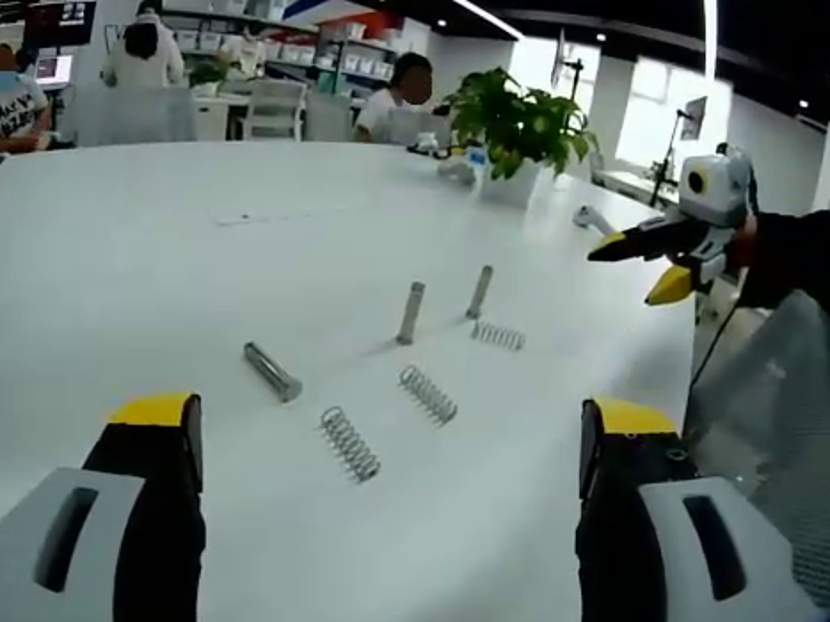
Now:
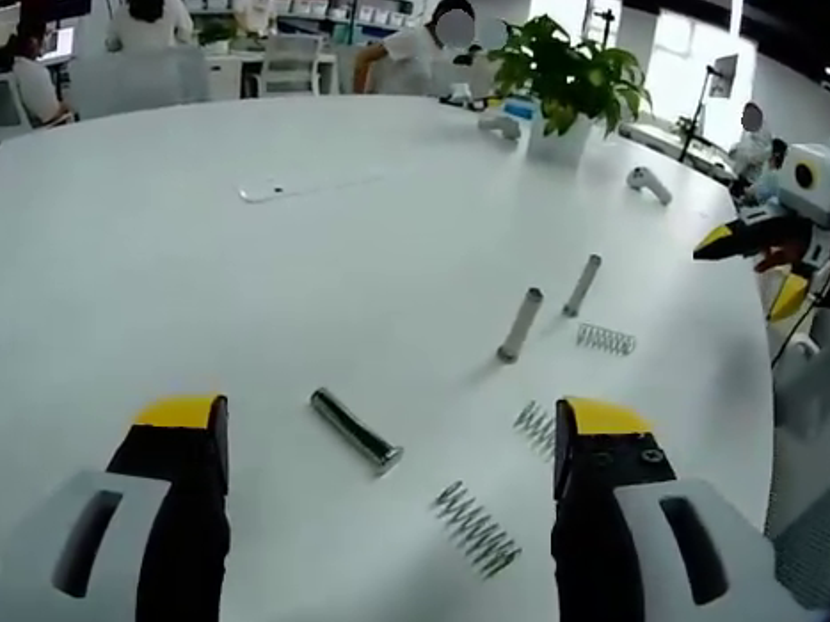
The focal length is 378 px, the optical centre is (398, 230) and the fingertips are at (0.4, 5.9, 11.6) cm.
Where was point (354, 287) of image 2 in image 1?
[295, 288]
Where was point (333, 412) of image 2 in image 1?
[259, 359]
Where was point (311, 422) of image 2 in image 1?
[242, 366]
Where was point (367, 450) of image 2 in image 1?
[277, 384]
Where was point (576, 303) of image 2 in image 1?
[477, 307]
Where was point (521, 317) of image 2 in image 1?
[409, 308]
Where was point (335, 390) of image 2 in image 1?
[264, 349]
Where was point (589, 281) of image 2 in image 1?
[484, 288]
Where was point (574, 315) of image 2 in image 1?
[476, 317]
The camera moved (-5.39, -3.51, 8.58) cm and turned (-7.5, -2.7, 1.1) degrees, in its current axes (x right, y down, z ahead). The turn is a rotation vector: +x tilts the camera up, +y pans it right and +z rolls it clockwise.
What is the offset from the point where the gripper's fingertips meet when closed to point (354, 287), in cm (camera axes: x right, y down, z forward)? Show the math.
In image 1: (295, 288)
Lens distortion: small
Corrected for the turn = (295, 288) rotated by (7.5, 2.7, -1.1) degrees = (316, 239)
Disparity in y = 239 − 287 = -48 px
Pixels from centre = 239 − 230 = 9 px
Depth = (focal length × move down − pixels from centre × move ahead) / disparity = (378 × (-3.51) − 9 × 8.58) / (-48) = (-1326.78 − 77.22) / (-48) = -1404 / (-48) = 29.2 cm
Right of the camera = (x − centre x) × depth / focal length = (354 − 398) × 29.2 / 378 = -3.4 cm
Down from the camera = (y − centre y) × depth / focal length = (287 − 230) × 29.2 / 378 = 4.4 cm
Offset = (right, down, depth) − fingertips = (-3.4, 4.4, 29.2) − (0.4, 5.9, 11.6) = (-3.8, -1.5, 17.6) cm
Would closing now pinch that exact spot? no
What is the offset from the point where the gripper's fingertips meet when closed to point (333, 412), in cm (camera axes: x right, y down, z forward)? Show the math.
In image 1: (259, 359)
Lens distortion: large, but it mostly cancels out here
Corrected for the turn = (259, 359) rotated by (7.5, 2.7, -1.1) degrees = (285, 307)
Disparity in y = 307 − 412 = -105 px
Pixels from centre = 307 − 230 = 77 px
Depth = (focal length × move down − pixels from centre × move ahead) / disparity = (378 × (-3.51) − 77 × 8.58) / (-105) = (-1326.78 − 660.66) / (-105) = -1987.44 / (-105) = 18.9 cm
Right of the camera ≈ -3.6 cm
Down from the camera ≈ 10.0 cm
Offset = (right, down, depth) − fingertips = (-3.6, 10.0, 18.9) − (0.4, 5.9, 11.6) = (-4.0, 4.1, 7.3) cm
Would closing now pinch that exact spot? no
